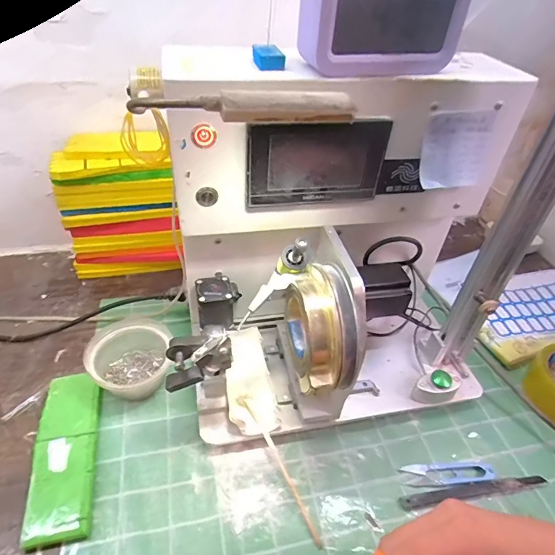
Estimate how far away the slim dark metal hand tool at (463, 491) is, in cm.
42.0
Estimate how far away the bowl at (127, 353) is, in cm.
49.0
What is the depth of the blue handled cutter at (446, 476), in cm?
43.4
